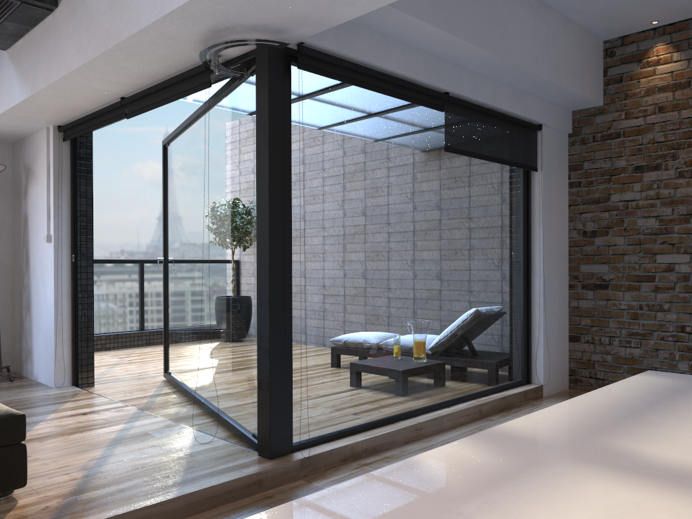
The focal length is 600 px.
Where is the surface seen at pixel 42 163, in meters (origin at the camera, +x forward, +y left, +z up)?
(4.83, 2.44, 0.85)

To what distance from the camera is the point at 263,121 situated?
295cm

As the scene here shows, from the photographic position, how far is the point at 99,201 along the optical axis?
40258mm

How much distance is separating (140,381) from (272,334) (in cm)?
266

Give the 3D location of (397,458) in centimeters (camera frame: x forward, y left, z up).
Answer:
(326, -28, -103)

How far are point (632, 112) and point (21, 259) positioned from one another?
17.1 ft

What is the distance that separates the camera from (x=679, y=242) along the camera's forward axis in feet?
14.6

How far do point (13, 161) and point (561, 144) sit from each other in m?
4.76

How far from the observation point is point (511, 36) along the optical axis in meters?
3.81

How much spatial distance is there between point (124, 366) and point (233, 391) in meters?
2.82

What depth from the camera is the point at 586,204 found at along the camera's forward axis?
494 cm

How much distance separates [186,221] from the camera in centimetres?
452

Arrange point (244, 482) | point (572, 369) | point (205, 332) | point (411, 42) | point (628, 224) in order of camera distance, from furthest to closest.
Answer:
point (572, 369) > point (628, 224) > point (205, 332) > point (411, 42) > point (244, 482)

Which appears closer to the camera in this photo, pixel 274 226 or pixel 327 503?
pixel 327 503

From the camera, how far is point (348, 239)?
133 inches

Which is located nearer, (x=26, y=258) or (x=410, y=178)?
(x=410, y=178)

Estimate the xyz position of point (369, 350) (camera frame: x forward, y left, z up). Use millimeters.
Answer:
(3498, -140, -477)

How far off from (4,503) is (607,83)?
4.87 meters

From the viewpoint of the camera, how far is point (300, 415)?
123 inches

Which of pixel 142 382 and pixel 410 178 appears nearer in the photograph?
pixel 410 178

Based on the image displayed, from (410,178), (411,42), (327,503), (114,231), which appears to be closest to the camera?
(327,503)

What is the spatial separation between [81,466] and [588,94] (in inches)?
168

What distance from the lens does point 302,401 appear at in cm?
313
